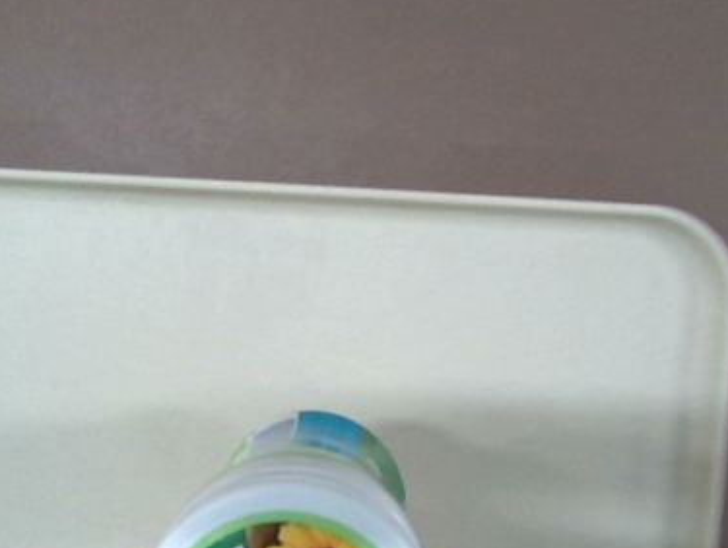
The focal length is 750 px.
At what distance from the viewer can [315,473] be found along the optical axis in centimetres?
13.1

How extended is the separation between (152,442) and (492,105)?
18.0cm

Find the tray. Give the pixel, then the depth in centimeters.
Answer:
[8,366], 28.2 centimeters

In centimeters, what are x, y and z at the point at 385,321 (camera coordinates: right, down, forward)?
(0.8, 1.8, 28.1)

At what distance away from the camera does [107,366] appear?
0.282 m

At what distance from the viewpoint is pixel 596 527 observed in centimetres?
28.0

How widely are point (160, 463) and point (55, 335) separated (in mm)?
63

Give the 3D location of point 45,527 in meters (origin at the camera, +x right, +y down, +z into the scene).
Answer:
(-0.124, 0.099, 0.281)

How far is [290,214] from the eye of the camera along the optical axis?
0.282 metres

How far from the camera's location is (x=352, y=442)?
18.5 centimetres

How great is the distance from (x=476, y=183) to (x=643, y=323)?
0.266ft

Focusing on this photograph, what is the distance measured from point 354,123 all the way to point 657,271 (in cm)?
12.5

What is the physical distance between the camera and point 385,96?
283 mm

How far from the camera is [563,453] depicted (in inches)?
11.03

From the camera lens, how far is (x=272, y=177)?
0.284 m
